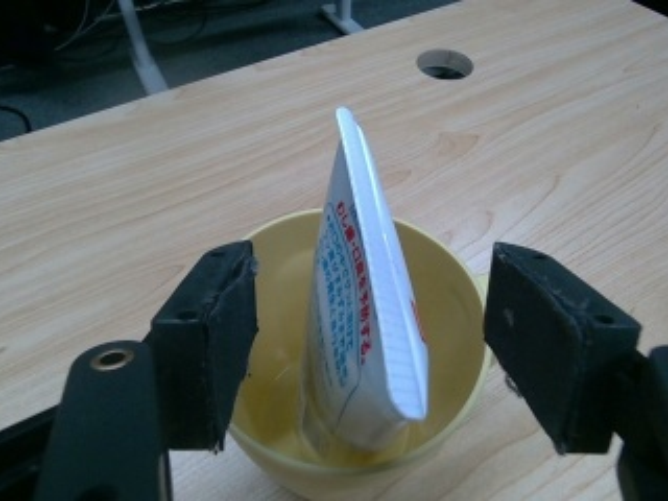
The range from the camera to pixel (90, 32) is 1.631 m.
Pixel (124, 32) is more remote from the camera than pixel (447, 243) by 1.358 m.
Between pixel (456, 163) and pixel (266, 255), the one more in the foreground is pixel (266, 255).
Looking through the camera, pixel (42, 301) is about 0.246 m away.
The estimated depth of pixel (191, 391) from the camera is 0.072 m.
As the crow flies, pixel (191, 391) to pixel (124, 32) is 1.915 m.
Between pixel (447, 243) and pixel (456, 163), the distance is 0.073 m.
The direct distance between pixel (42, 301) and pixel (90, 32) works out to 1.768 m.
